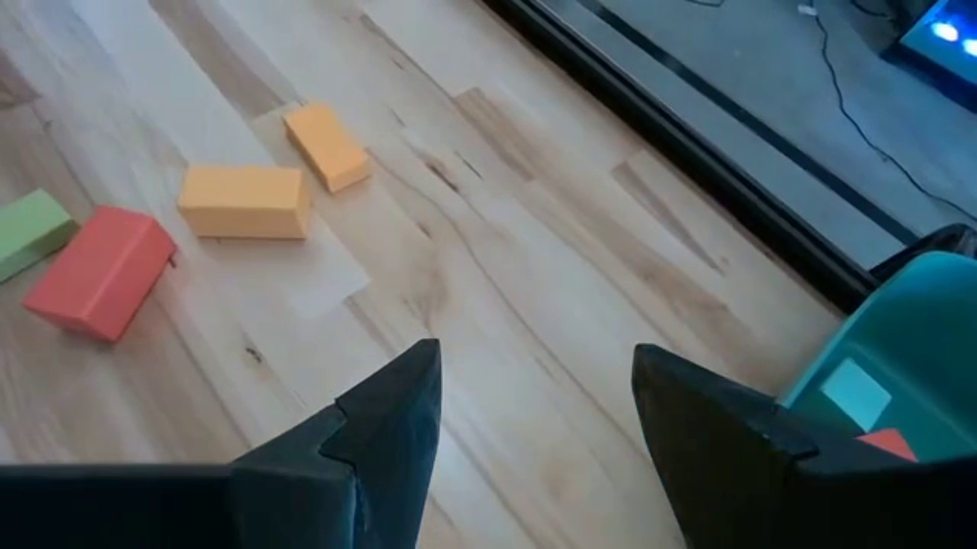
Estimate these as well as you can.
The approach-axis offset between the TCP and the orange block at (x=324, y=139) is 225mm.
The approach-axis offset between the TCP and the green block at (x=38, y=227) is 152mm.
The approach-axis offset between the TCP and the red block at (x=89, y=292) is 116mm.
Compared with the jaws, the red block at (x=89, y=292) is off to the left.
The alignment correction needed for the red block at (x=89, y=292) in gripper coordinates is 201mm to the left and 31mm down.
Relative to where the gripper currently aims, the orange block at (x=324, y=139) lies 119mm to the left and 28mm up.
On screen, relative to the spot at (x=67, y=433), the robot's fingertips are higher.
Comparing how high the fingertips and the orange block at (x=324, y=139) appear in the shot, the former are lower.
